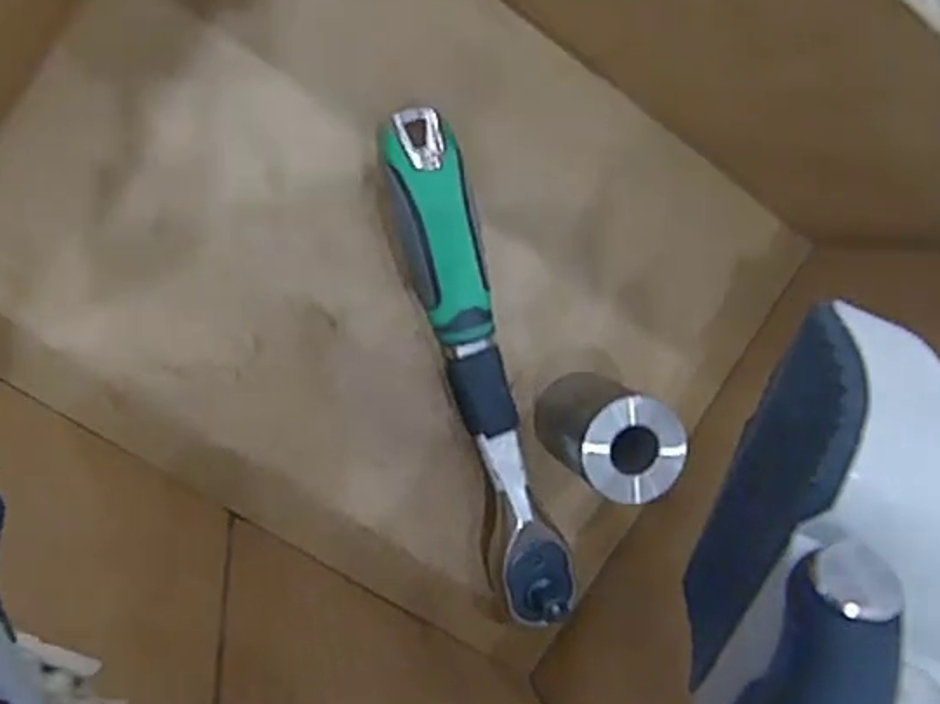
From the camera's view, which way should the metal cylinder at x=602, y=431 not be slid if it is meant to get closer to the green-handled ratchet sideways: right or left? right
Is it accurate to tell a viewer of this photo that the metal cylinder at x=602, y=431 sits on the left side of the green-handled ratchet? no
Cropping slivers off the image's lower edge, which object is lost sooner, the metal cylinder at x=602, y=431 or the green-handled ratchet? the metal cylinder
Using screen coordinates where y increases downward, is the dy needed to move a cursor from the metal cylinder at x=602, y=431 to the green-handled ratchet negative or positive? negative
